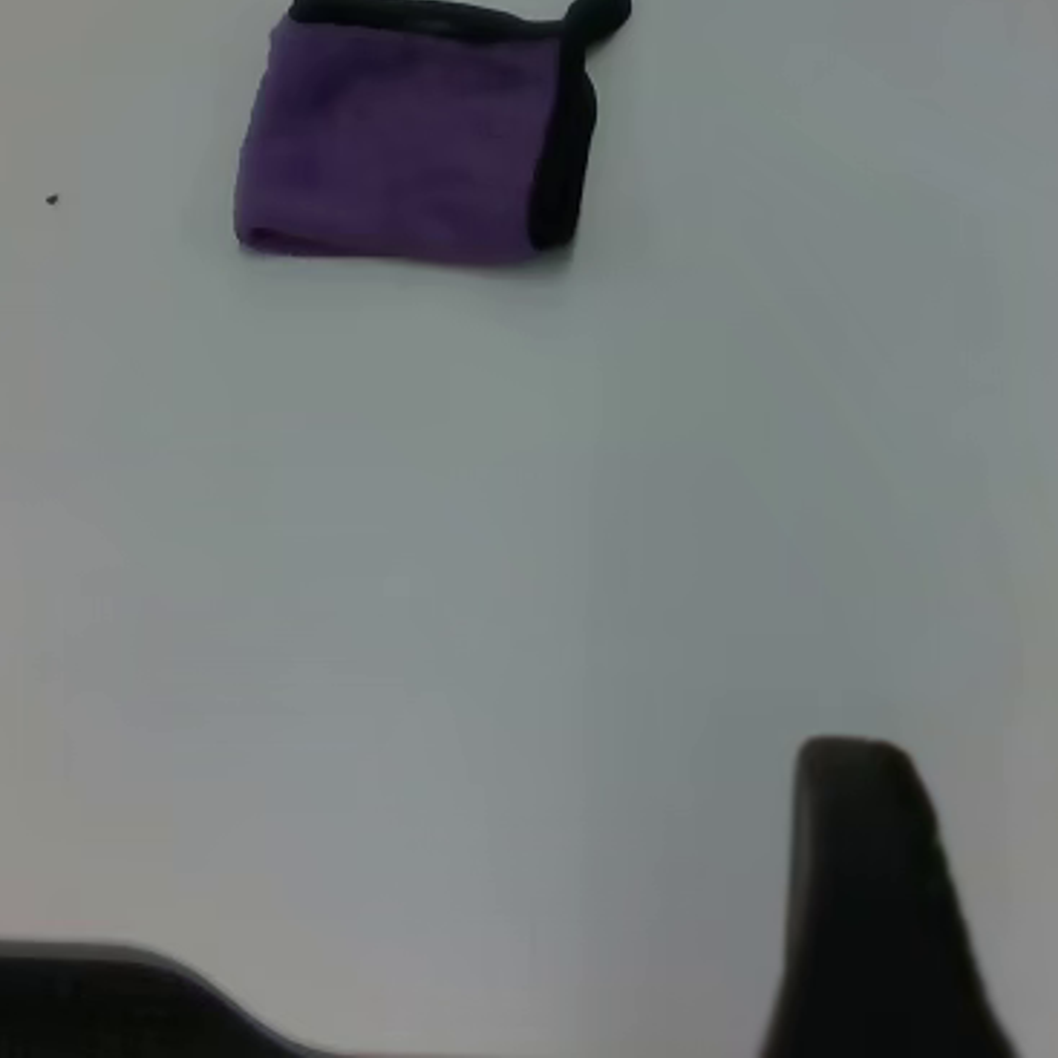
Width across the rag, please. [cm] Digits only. 11.5
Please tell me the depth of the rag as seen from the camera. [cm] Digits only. 57.6
